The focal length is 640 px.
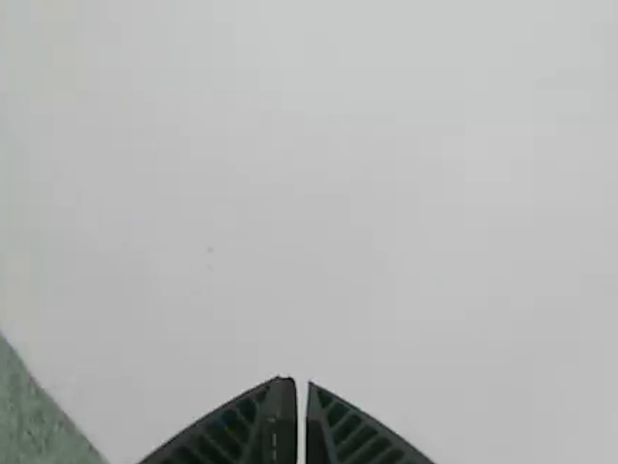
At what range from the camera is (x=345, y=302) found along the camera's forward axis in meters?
0.330

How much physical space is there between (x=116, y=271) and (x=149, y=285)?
0.70 inches

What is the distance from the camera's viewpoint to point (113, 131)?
0.303 m

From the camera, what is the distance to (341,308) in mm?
332

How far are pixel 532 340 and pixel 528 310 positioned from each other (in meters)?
0.019

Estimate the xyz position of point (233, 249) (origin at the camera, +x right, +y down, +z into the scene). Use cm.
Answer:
(-3.7, 0.9, 32.4)

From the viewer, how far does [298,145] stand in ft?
0.970

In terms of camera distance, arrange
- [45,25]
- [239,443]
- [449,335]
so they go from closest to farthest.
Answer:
[239,443] < [45,25] < [449,335]

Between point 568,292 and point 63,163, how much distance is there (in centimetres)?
25.0

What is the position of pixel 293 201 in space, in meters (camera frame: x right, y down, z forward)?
(-0.007, -0.015, 0.308)

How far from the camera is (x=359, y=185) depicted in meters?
0.301

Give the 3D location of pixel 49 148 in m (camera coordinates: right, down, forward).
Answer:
(-0.120, -0.038, 0.309)

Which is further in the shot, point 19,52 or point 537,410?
point 537,410

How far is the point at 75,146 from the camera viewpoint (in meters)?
0.308

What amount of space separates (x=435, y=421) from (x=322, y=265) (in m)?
0.117

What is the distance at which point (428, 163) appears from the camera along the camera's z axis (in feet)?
0.959

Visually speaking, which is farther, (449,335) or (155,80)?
(449,335)

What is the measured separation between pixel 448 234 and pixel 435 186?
0.025 meters

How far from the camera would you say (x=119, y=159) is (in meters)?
0.309

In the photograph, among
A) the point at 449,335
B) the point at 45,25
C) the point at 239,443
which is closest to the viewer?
the point at 239,443

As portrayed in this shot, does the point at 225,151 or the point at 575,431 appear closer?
the point at 225,151

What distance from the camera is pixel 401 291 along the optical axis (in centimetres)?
32.3
